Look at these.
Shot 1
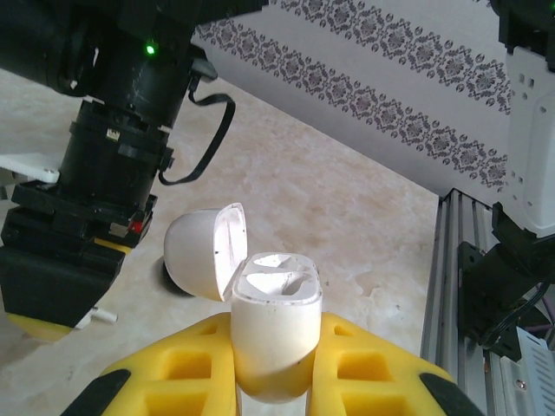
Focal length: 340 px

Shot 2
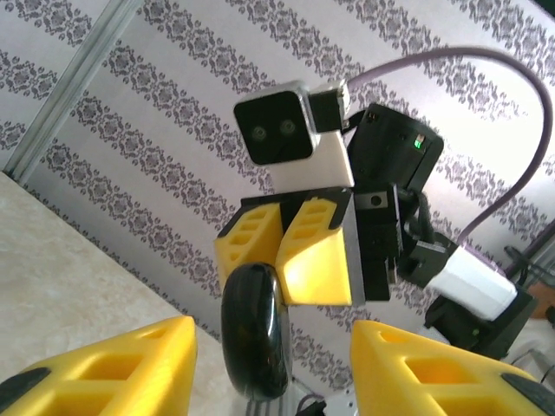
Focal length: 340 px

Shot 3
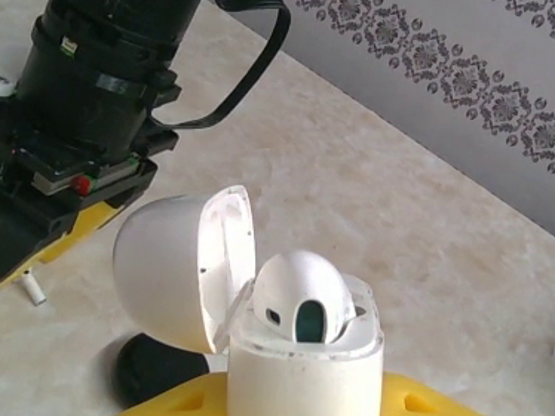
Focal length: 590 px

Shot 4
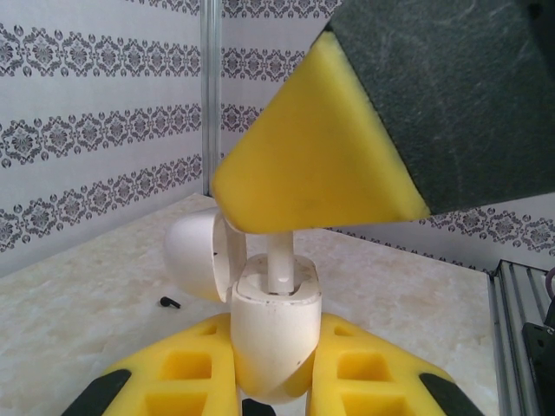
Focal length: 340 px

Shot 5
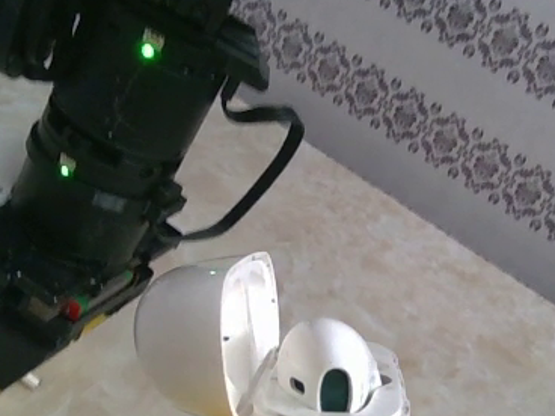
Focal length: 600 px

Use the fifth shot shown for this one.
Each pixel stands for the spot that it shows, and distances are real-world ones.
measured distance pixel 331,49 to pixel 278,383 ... 74.8 centimeters
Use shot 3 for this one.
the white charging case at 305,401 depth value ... 6.7 centimeters
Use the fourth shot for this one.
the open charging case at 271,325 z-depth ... 6.8 centimeters
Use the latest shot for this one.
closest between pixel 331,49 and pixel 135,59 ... pixel 135,59
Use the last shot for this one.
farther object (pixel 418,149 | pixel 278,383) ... pixel 418,149
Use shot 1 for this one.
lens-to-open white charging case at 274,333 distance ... 6.8 centimeters
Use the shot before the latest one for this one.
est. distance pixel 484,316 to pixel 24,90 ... 80.4 centimeters
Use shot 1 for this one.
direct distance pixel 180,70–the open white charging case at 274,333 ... 19.2 centimeters
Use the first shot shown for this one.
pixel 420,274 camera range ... 44.7 centimeters
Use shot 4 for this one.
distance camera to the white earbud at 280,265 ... 7.4 centimeters
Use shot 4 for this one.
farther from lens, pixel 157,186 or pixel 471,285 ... pixel 157,186
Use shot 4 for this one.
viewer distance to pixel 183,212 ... 82.2 centimeters
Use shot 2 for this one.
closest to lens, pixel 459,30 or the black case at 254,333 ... the black case at 254,333
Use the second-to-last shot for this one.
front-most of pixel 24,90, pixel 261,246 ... pixel 24,90
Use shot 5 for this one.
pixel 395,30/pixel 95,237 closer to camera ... pixel 95,237
